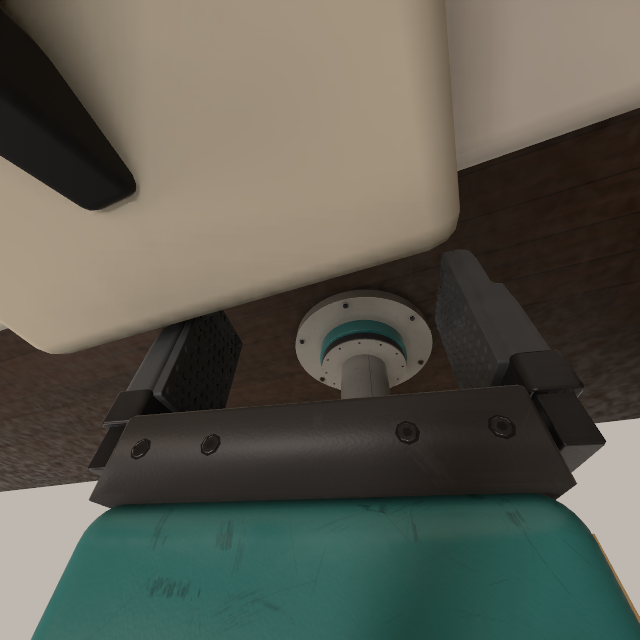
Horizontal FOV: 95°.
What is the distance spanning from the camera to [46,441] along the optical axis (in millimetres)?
1990

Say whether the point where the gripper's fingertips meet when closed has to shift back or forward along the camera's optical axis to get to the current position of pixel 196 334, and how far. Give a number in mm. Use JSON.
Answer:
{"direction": "back", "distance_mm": 21}

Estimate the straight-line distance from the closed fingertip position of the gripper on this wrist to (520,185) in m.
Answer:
0.920

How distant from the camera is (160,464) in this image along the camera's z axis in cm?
6.5

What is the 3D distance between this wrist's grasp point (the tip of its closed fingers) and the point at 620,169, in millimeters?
1057

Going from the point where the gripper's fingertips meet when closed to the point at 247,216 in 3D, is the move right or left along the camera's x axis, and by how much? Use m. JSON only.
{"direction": "left", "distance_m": 0.018}

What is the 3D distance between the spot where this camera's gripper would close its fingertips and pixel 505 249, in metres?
0.988

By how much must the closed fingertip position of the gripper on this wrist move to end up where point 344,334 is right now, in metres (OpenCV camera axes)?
(0.084, 0.059, 0.914)

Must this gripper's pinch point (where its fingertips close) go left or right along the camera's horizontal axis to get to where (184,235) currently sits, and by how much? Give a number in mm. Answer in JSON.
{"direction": "left", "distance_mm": 32}

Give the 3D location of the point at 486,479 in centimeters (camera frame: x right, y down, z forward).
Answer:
(2.9, 2.8, 5.1)

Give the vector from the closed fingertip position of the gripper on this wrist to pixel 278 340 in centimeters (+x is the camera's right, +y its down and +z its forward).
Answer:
(-17.7, 9.3, 109.5)

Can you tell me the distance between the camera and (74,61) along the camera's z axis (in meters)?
0.045

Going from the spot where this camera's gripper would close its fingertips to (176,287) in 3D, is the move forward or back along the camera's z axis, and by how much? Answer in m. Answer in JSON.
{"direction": "back", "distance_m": 0.060}

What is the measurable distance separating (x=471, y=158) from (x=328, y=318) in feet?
3.161

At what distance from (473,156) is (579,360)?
150.2 cm

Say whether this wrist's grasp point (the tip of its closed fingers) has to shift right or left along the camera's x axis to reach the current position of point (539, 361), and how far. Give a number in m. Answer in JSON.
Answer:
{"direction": "right", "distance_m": 0.049}

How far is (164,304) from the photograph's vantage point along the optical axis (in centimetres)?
7.5

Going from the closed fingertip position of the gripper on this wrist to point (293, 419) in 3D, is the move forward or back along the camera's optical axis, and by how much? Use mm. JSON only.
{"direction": "back", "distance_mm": 65}

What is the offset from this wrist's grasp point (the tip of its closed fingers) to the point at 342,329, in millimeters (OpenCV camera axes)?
(78, 41, 930)

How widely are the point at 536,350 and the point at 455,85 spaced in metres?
0.088
